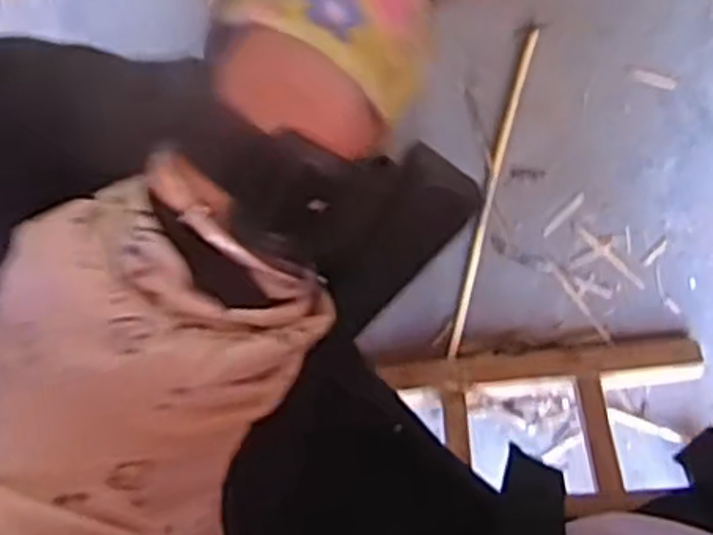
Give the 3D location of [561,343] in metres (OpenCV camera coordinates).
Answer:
(0.175, 0.066, 0.784)

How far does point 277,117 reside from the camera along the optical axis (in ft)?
0.90

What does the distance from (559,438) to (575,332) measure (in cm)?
9.4

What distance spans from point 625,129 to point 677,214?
0.286 ft

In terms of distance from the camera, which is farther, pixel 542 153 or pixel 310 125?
pixel 542 153

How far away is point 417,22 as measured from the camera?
0.910ft

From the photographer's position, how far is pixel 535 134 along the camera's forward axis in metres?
0.75

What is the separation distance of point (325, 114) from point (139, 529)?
13.7cm

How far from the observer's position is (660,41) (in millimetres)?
735

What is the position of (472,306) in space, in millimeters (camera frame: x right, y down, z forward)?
(99, 33, 781)

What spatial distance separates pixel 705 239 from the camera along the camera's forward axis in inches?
30.21

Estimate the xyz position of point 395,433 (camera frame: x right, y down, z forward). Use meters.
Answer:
(0.018, 0.072, 0.410)

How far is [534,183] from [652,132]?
0.11 m

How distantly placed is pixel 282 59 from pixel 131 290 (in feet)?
0.26

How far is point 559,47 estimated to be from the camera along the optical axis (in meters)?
0.73

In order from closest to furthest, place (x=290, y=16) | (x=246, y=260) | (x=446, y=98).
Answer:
(x=290, y=16) < (x=246, y=260) < (x=446, y=98)

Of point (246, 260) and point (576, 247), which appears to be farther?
point (576, 247)

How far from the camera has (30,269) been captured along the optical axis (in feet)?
0.95

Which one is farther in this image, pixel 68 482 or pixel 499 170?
pixel 499 170

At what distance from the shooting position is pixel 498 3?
2.346ft

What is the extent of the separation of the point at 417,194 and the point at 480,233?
18.36 inches

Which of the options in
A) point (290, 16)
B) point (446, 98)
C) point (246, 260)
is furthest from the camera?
point (446, 98)

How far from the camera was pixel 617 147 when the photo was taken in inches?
29.87
